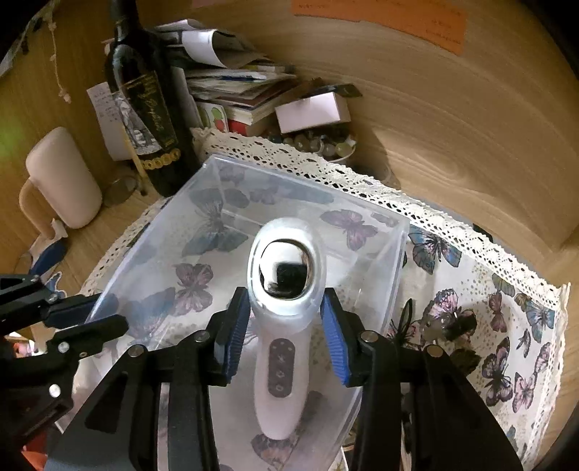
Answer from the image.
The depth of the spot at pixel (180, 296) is 18 centimetres.
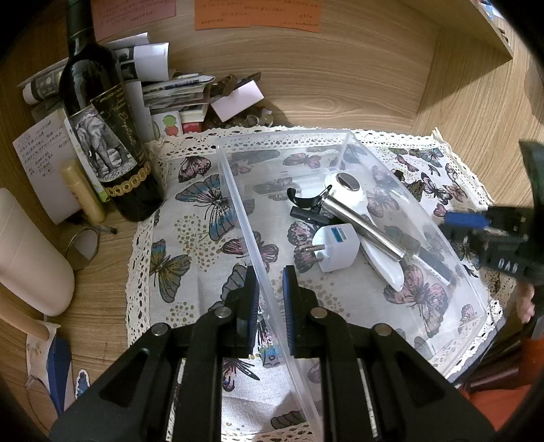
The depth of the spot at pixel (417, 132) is 43 centimetres.
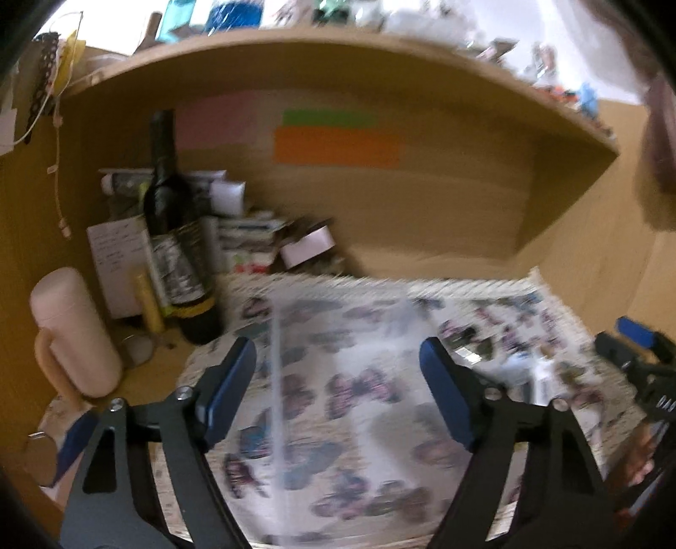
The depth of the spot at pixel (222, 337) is 31 centimetres.
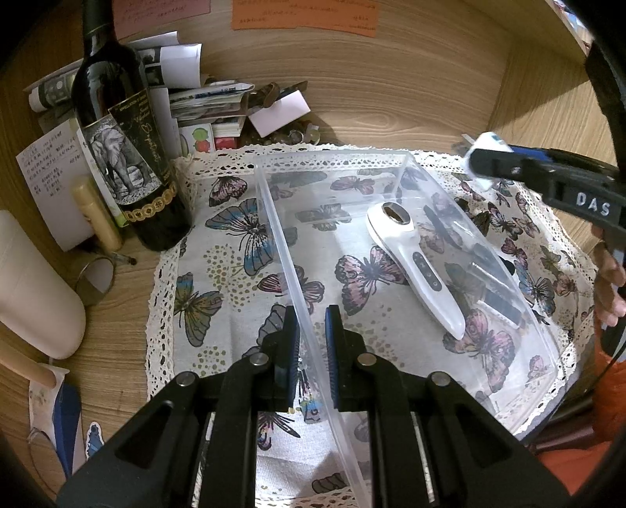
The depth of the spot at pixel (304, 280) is 21 centimetres.
